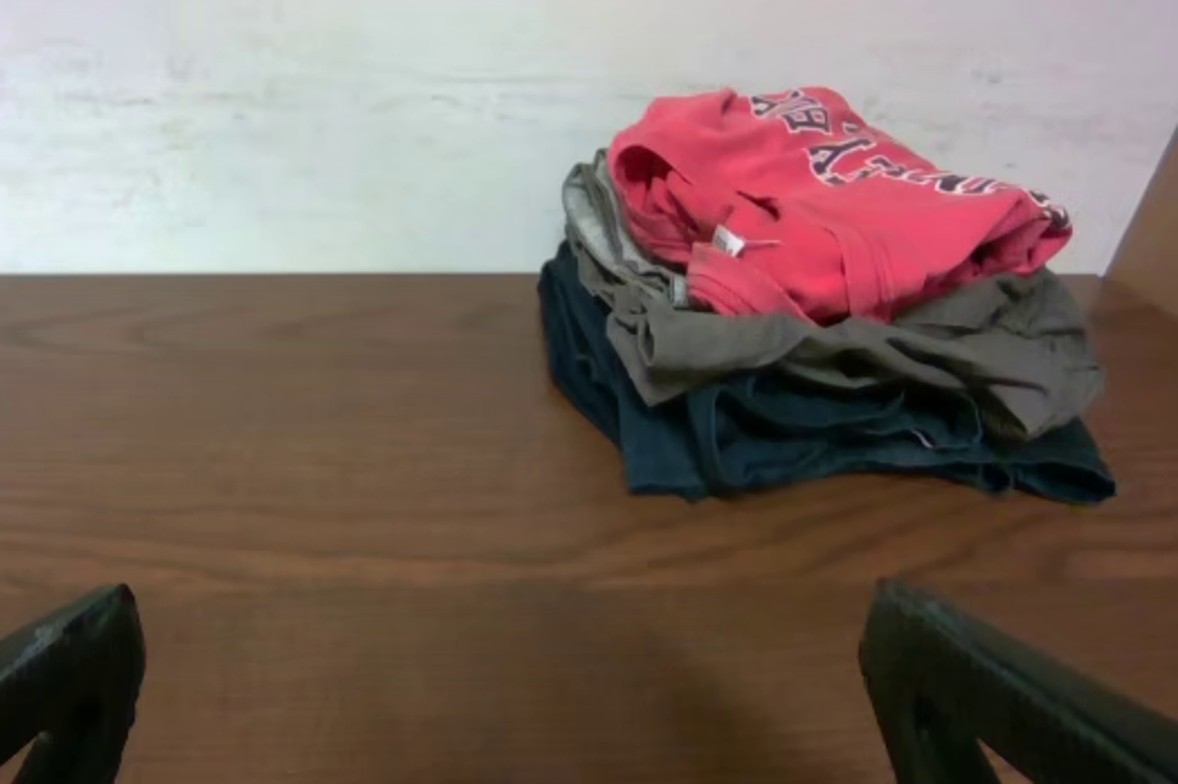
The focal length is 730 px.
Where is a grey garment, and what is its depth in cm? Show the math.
Pixel: (990, 342)
Endpoints: (611, 315), (1094, 361)
Apparent size = sqrt((1094 - 611)**2 + (361 - 315)**2) = 485 px
True size ~ 25.0 cm
Distance = focal length * true size / apparent size = 730 * 25.0 / 485 = 37.6 cm
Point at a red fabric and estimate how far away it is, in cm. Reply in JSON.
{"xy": [871, 230], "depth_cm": 34.0}
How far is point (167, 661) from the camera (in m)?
0.286
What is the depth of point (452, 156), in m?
0.570
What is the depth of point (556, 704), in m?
0.272
